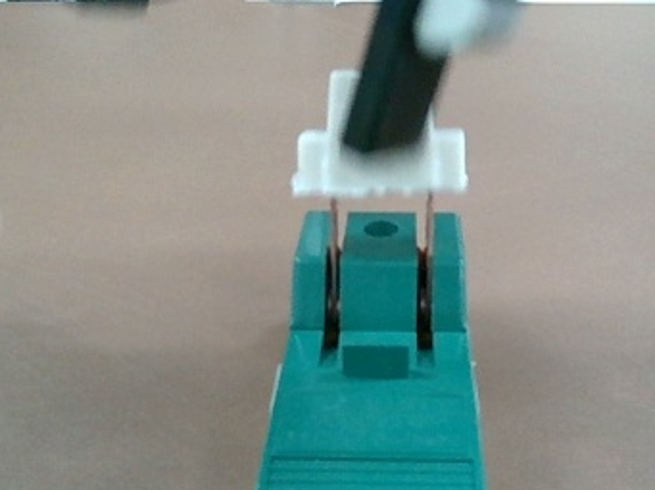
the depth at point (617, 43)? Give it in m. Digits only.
0.560
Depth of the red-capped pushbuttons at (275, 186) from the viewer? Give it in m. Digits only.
No red-capped pushbuttons in this image
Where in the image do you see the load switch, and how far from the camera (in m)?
(367, 489), 0.135 m
